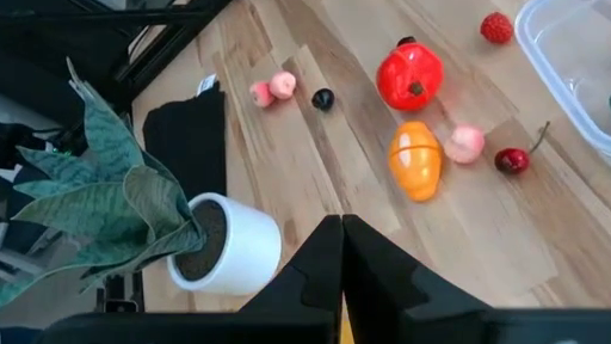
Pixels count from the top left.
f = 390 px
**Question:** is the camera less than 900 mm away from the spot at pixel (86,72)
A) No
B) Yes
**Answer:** B

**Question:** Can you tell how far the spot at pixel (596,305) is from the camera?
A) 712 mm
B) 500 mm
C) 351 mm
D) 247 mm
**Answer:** D

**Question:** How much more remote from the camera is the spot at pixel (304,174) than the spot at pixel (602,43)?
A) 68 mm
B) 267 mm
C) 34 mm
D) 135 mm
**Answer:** D

